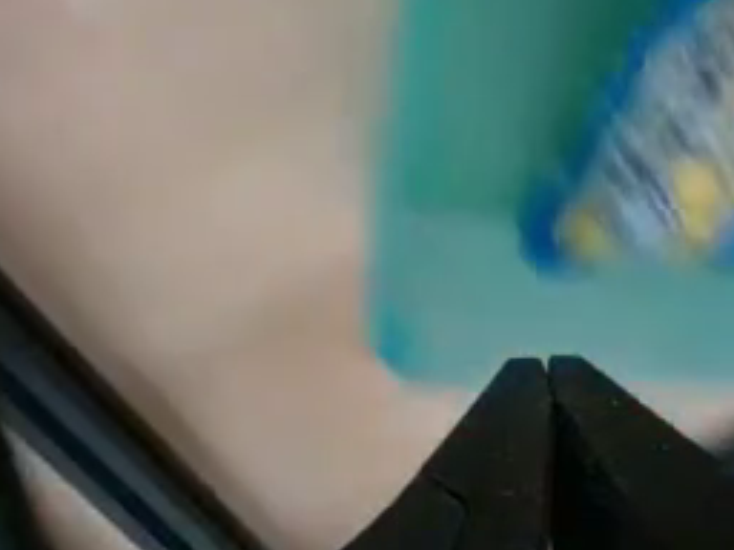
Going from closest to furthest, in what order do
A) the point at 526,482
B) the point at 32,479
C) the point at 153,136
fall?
1. the point at 526,482
2. the point at 153,136
3. the point at 32,479

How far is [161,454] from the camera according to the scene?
0.279 m

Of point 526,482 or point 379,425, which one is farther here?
point 379,425

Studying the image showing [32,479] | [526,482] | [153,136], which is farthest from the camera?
[32,479]

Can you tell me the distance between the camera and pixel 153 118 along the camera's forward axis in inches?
8.99

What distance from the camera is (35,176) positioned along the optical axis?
232 millimetres

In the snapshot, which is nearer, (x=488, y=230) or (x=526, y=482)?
(x=526, y=482)

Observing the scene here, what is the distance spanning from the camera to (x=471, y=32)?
0.741 feet

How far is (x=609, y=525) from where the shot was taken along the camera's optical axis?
74mm

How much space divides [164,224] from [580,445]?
17.9 centimetres

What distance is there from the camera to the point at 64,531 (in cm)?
27.0

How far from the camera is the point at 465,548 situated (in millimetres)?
63

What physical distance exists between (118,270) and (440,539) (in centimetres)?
19.8

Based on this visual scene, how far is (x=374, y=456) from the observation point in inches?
11.63

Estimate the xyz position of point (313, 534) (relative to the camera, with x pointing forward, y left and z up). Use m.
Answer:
(0.309, 0.016, -0.084)

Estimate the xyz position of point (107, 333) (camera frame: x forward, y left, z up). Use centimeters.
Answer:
(25.8, 6.9, -1.5)

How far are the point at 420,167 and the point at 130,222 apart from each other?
7.5 centimetres

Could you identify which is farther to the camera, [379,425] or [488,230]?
[379,425]

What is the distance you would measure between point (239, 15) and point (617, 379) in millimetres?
161

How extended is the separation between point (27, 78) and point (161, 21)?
0.111 ft

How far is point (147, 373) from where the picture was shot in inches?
10.52

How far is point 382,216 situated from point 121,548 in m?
0.123

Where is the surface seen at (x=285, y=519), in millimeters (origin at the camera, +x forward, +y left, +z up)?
(304, 25, -78)
